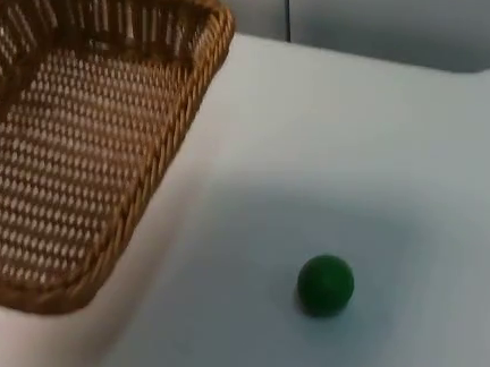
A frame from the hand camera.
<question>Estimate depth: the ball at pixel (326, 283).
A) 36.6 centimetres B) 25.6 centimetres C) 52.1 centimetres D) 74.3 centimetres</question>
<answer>C</answer>
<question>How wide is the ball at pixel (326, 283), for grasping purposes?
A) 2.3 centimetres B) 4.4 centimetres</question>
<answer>B</answer>
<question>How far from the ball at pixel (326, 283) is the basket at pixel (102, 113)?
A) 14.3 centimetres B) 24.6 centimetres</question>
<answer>B</answer>
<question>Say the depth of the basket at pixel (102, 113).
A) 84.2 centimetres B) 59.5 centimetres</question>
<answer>B</answer>
